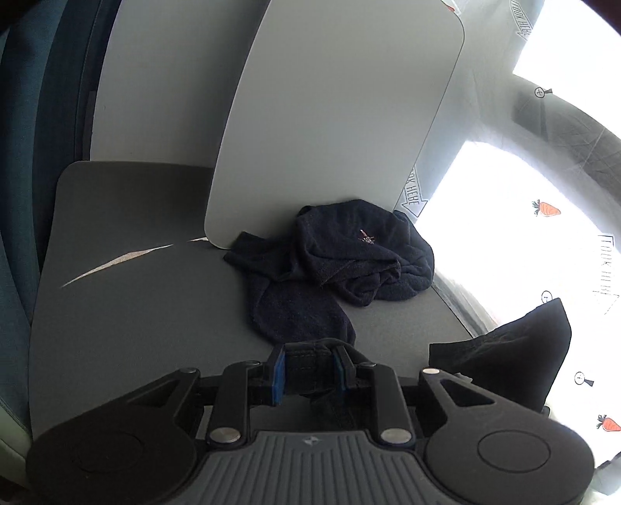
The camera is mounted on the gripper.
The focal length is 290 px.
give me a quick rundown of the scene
A black gripper is reaching over a grey surface with a crumpled navy fabric item on it. A pale panel with rounded corners stands behind the fabric, and there's blue upholstery on the left. On the right is a pale sheet with carrot prints, lit by bright light.

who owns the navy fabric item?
Can't tell who owns it from a photo.

The crumpled navy garment at pixel [349, 256] is how far from the camera? A rough figure will do. Use a full sentence.
The camera is separated from the crumpled navy garment at pixel [349, 256] by 0.47 m.

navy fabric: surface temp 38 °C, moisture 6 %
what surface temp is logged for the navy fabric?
The navy fabric's surface temp is logged as 38 °C.

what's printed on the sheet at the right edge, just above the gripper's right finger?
An orange carrot

